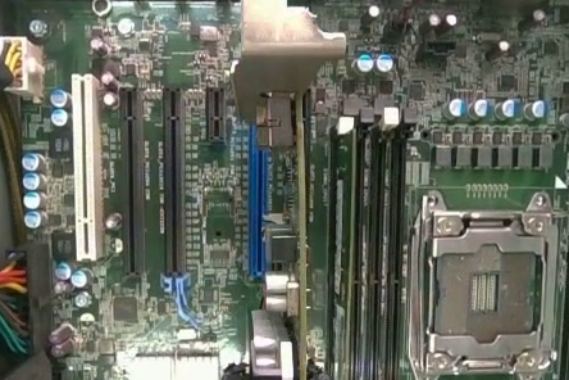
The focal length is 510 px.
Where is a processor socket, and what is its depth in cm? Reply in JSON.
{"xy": [483, 265], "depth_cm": 25.4}
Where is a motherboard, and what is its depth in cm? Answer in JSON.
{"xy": [465, 123], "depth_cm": 25.0}
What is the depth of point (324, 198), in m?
0.25
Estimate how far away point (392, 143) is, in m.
0.25
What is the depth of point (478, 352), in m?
0.26
